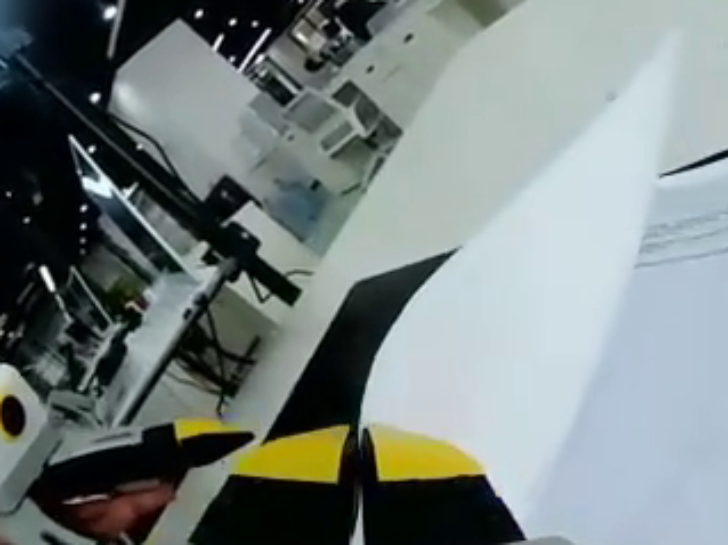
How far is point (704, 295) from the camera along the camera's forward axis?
19.1 cm

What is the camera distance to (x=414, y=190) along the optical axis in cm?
63.0

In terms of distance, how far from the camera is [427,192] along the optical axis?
58.6 cm

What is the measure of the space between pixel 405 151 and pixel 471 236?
406mm

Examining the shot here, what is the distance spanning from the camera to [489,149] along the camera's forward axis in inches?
20.78

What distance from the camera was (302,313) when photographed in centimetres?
64.9

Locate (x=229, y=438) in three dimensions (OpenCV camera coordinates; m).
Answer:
(-0.081, 0.103, 0.275)

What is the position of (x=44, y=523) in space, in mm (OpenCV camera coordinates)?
(-160, 134, 183)

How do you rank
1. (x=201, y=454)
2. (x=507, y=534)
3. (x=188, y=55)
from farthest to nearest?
(x=188, y=55) → (x=201, y=454) → (x=507, y=534)

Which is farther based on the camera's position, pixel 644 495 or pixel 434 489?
pixel 644 495

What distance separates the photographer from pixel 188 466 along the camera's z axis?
0.874 feet

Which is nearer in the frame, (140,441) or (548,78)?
(140,441)

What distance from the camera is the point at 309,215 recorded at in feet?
13.461

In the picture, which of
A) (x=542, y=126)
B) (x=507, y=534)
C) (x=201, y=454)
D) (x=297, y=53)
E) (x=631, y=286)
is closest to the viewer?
(x=507, y=534)

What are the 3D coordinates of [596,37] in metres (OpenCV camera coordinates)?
(0.284, -0.274, 0.481)

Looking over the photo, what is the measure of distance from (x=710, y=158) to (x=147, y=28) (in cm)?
529.3

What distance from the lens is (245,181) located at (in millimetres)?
4323

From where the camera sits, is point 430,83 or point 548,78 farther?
point 430,83

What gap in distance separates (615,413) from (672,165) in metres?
0.177

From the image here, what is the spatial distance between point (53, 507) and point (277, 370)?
364mm

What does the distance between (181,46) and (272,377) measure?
188.78 inches

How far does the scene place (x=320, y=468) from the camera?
95 mm

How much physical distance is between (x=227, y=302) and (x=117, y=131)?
1342mm
